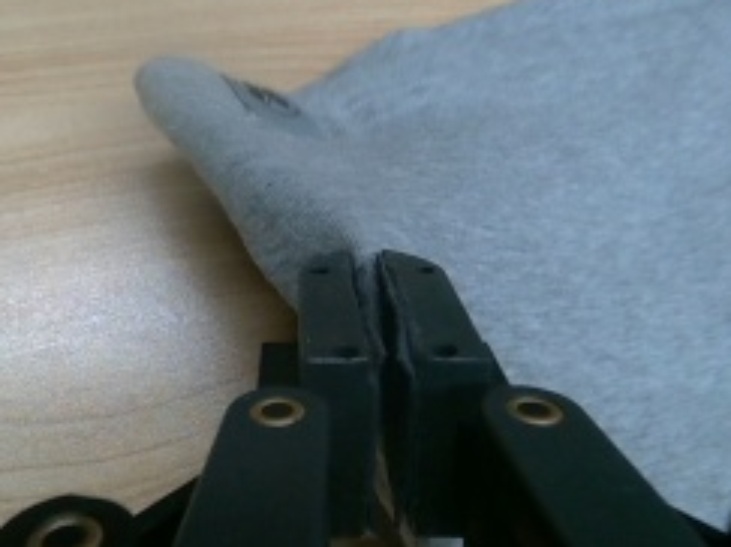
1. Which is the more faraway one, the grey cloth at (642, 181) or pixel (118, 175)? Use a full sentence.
Between the grey cloth at (642, 181) and pixel (118, 175), the greater distance from the camera belongs to the grey cloth at (642, 181).
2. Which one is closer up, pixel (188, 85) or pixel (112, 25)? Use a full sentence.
Checking pixel (188, 85) against pixel (112, 25), the one with less depth is pixel (188, 85).
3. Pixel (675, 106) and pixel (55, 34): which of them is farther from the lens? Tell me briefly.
For pixel (675, 106) versus pixel (55, 34), the deeper object is pixel (675, 106).
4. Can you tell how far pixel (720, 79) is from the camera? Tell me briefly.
In camera coordinates, pixel (720, 79) has a depth of 206 mm.
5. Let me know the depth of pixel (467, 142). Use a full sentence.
The distance from the camera to pixel (467, 142) comes out to 177 mm.
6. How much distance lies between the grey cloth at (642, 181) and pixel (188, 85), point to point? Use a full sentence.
The estimated distance from pixel (188, 85) to the grey cloth at (642, 181) is 125 mm.
